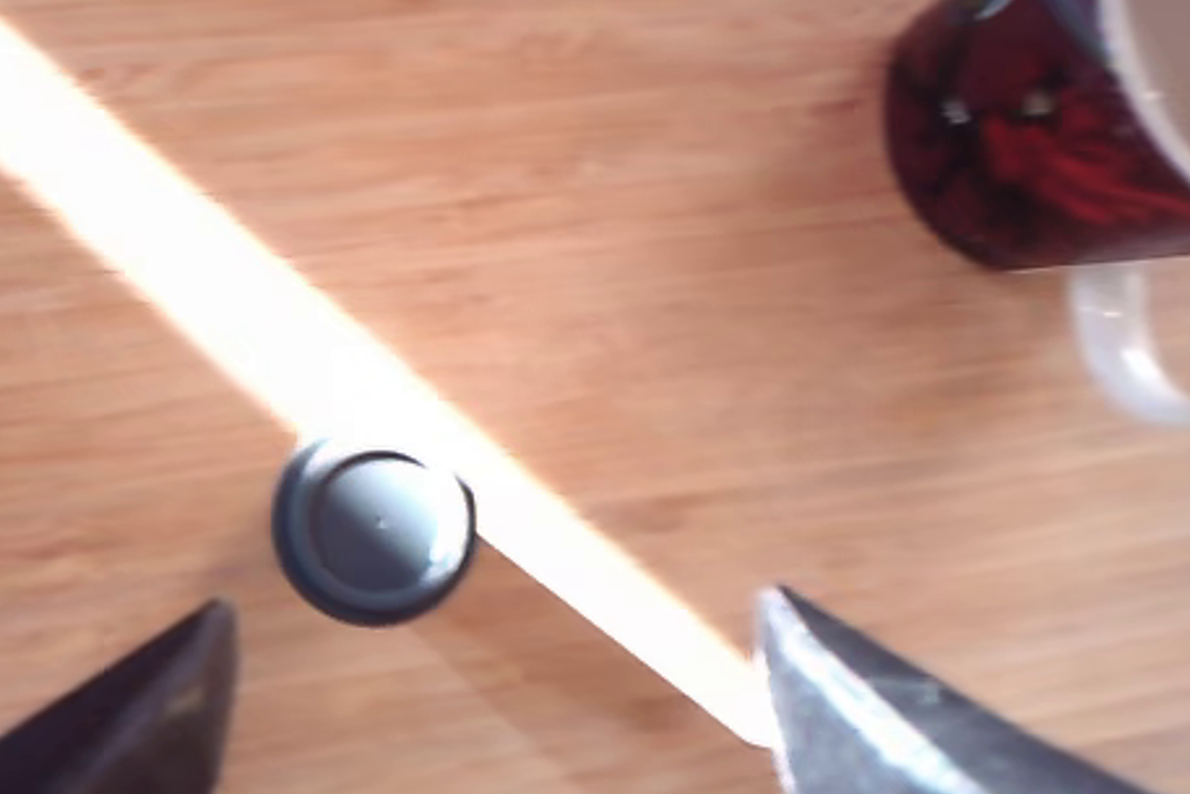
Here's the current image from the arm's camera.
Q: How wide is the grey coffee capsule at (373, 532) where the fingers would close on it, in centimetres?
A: Close to 3.6 cm.
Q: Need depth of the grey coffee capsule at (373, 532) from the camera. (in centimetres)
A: It's roughly 20.1 cm from the lens.
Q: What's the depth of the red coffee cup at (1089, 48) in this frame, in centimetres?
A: I'd estimate 19.7 cm.
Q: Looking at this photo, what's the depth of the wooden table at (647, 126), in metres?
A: Depth: 0.258 m.
